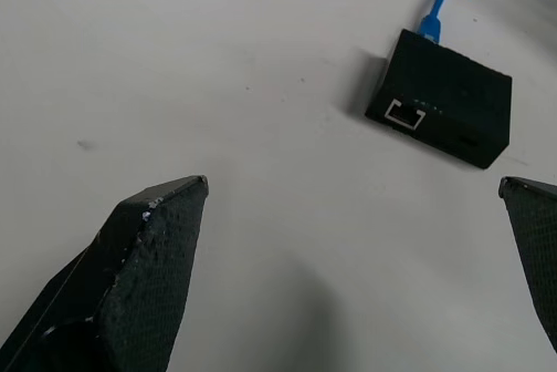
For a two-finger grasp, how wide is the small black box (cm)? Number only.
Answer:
5.2
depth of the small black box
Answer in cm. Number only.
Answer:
16.7
